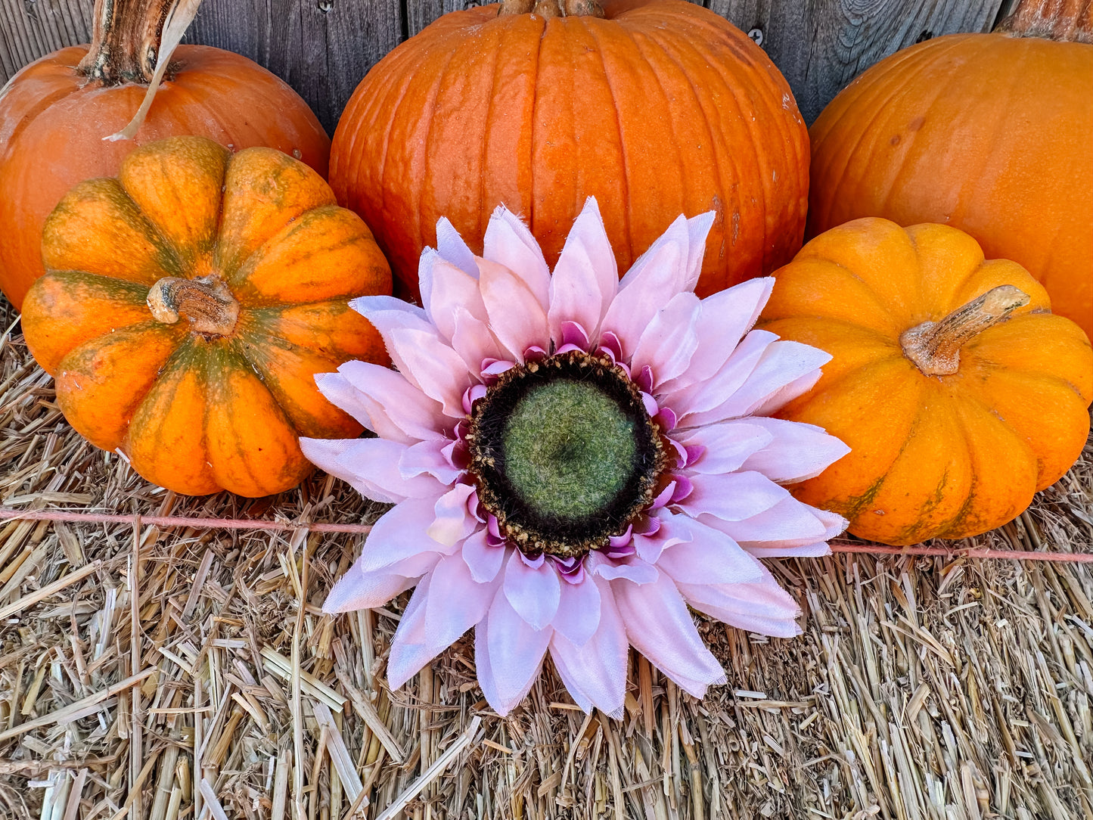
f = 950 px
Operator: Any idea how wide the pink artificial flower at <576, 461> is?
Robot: The span of the pink artificial flower at <576, 461> from edge to edge is 15.3 cm.
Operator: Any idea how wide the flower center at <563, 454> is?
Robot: The span of the flower center at <563, 454> from edge to edge is 5.9 cm.
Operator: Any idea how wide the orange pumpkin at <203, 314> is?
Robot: The span of the orange pumpkin at <203, 314> from edge to edge is 11.1 cm.
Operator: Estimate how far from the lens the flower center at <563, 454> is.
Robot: The estimated depth of the flower center at <563, 454> from the camera is 27.2 cm.
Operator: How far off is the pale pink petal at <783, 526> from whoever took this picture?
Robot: From the viewpoint of this photo, the pale pink petal at <783, 526> is 26.2 cm away.
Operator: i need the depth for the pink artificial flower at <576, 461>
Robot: The camera sees the pink artificial flower at <576, 461> at a depth of 27.2 cm.
